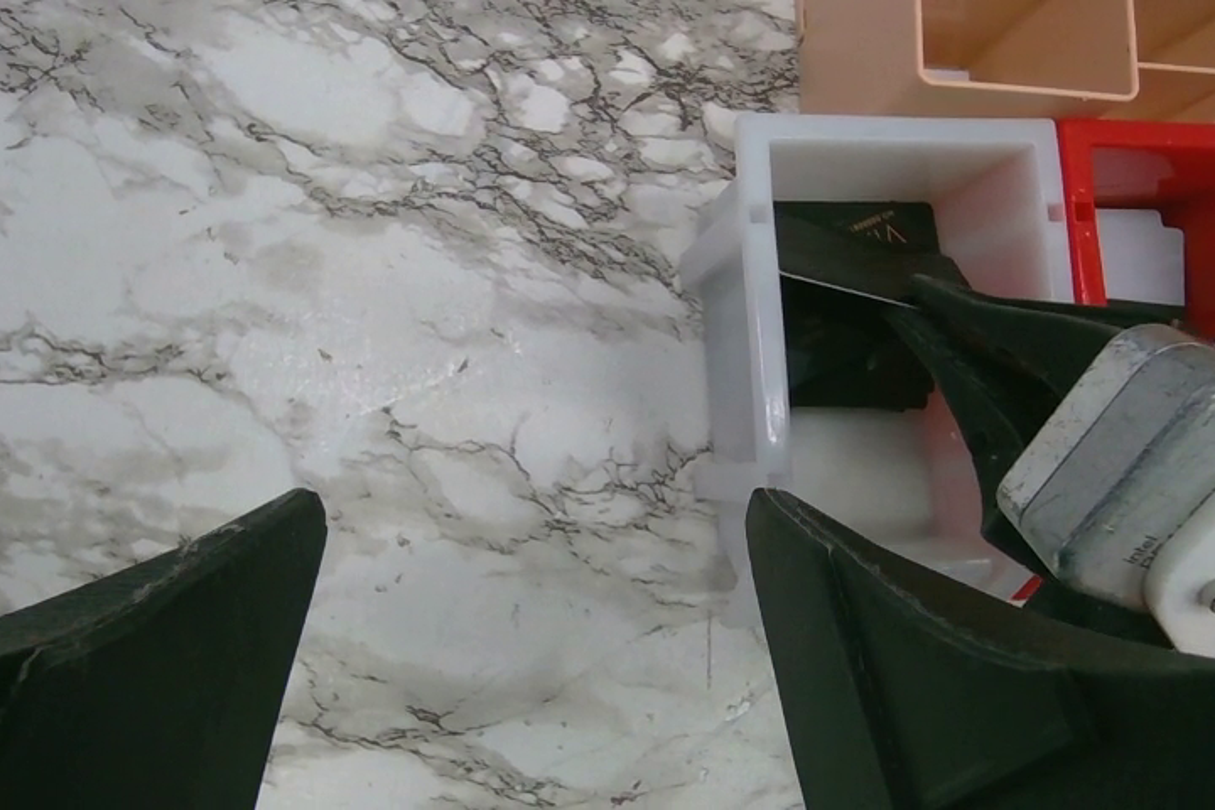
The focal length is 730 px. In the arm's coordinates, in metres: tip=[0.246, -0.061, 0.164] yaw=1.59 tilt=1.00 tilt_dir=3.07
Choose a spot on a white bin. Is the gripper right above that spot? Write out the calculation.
White bin: at (878, 464)
Where the gripper would land: (502, 503)
Gap right in the picture ≈ 0.164 m
Gap up in the picture ≈ 0.015 m
Picture right, in the arm's axes = (cos(yaw), sin(yaw)) = (cos(1.59), sin(1.59)) = (-0.019, 1.000)
Picture up, in the arm's axes = (-sin(yaw), cos(yaw)) = (-1.000, -0.019)
Move = gap right × picture right + gap up × picture up = 0.164 × (-0.019, 1.000) + 0.015 × (-1.000, -0.019) = (-0.018, 0.164) m
Goal = tip + move = (0.246, -0.061) + (-0.018, 0.164) = (0.228, 0.103) m
Distance to move = √((-0.018)² + 0.164²) = 0.165 m
Lined up (within 0.02 m)? 0.165 ≥ 0.02, so no
